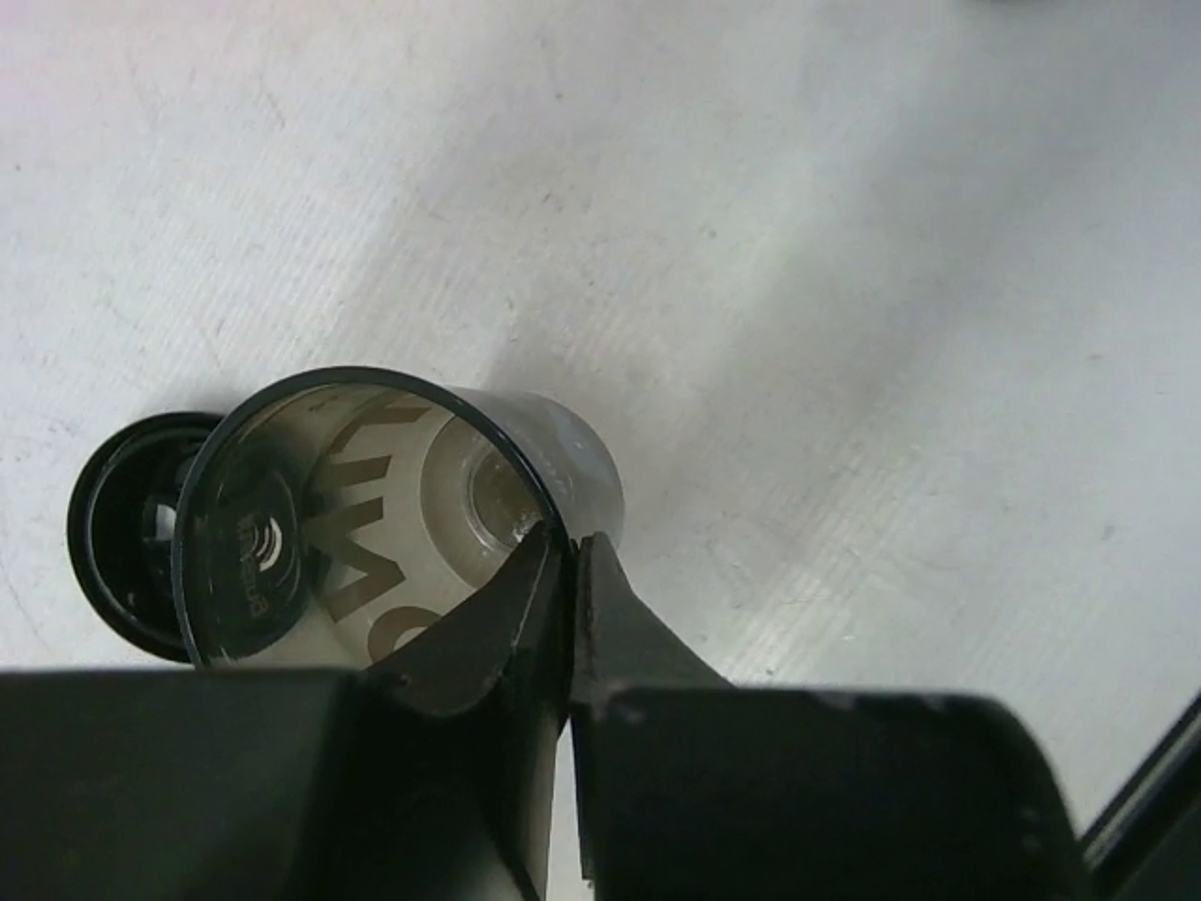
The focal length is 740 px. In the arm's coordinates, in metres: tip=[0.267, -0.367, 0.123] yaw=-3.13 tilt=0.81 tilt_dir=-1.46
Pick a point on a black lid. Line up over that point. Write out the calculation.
Black lid: at (126, 488)
Where the gripper would land: (618, 483)
Gap right in the picture ≈ -0.173 m
Gap up in the picture ≈ -0.003 m
Picture right, in the arm's axes = (cos(yaw), sin(yaw)) = (cos(-3.13), sin(-3.13)) = (-1.000, -0.012)
Picture up, in the arm's axes = (-sin(yaw), cos(yaw)) = (0.012, -1.000)
Move = gap right × picture right + gap up × picture up = -0.173 × (-1.000, -0.012) + (-0.003) × (0.012, -1.000) = (0.173, 0.005) m
New position = tip + move = (0.267, -0.367) + (0.173, 0.005) = (0.440, -0.362) m
Distance to move = √(0.173² + 0.005²) = 0.173 m
Lined up before the move (within 0.02 m)? 0.173 ≥ 0.02, so no
